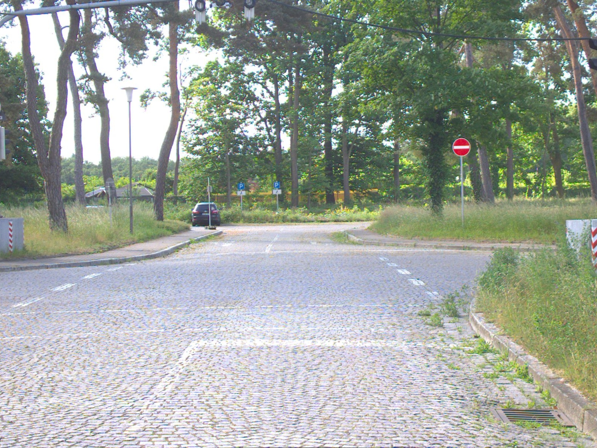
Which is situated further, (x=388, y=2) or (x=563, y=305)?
(x=388, y=2)

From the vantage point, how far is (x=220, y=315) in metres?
16.6

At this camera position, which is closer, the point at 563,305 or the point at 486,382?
the point at 486,382

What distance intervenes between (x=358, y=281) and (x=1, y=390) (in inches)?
503

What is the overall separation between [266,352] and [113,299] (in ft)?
24.4

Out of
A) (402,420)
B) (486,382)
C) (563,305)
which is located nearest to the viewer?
(402,420)

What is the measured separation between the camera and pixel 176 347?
1305 centimetres

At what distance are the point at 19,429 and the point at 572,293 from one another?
627 centimetres

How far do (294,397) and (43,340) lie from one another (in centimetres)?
542

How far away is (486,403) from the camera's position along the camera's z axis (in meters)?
9.88

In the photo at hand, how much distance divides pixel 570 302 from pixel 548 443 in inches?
175

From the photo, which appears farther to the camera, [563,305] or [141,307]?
[141,307]

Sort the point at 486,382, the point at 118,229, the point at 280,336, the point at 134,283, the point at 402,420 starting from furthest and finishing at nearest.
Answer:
the point at 118,229
the point at 134,283
the point at 280,336
the point at 486,382
the point at 402,420

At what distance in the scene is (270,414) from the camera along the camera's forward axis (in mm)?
8920

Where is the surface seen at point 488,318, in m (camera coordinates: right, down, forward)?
(2.20, 1.08, 14.81)

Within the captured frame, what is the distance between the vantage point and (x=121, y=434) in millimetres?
8293

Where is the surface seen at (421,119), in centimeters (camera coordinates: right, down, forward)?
(468, -394, 4859)

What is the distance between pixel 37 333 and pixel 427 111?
29950mm

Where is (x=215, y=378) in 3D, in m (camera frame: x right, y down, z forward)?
(-0.71, 1.30, 10.85)

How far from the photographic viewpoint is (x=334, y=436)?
27.0 ft

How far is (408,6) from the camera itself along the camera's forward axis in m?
45.2

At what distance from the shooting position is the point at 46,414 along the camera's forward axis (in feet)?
30.0

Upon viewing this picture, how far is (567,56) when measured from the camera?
79.3 metres
